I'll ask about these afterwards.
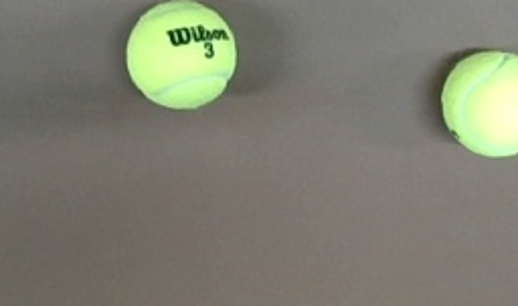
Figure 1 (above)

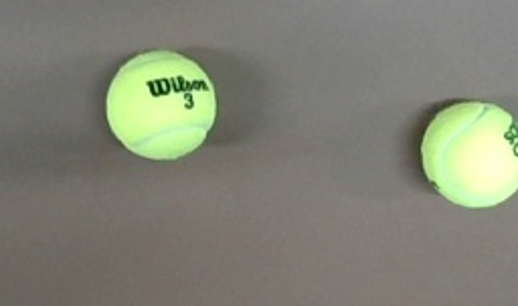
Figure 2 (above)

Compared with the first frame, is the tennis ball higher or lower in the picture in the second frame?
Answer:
Lower.
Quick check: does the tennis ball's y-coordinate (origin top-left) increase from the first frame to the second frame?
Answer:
Yes.
